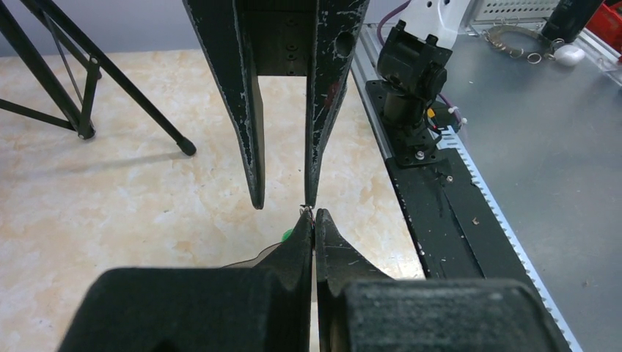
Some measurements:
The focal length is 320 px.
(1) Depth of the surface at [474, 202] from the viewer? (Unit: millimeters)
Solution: 427 millimeters
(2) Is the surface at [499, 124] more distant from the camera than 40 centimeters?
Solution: yes
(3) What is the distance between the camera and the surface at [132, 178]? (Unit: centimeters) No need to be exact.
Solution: 43 centimeters
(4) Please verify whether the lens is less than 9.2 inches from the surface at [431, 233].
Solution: no
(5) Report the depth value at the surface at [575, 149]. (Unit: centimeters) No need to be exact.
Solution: 50 centimeters
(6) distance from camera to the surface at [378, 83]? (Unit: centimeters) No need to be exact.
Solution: 57 centimeters
